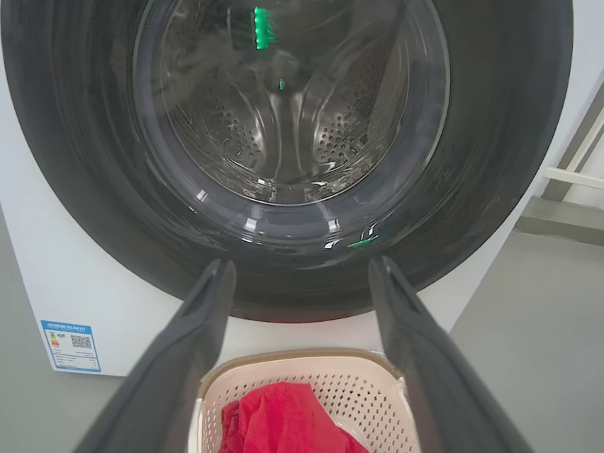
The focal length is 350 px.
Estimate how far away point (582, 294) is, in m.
1.031
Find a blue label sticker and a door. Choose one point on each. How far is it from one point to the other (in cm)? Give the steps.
Blue label sticker: at (71, 346), depth ≈ 48.5 cm
Door: at (486, 142), depth ≈ 32.3 cm
Gap across the image ≈ 57.1 cm
Depth gap = 48.5 - 32.3 = 16.2 cm
Total distance = √(gap across the image² + depth gap²) = √(57.1² + 16.2²) = 59.4 cm
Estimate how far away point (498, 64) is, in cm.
29.2
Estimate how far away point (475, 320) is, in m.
0.846
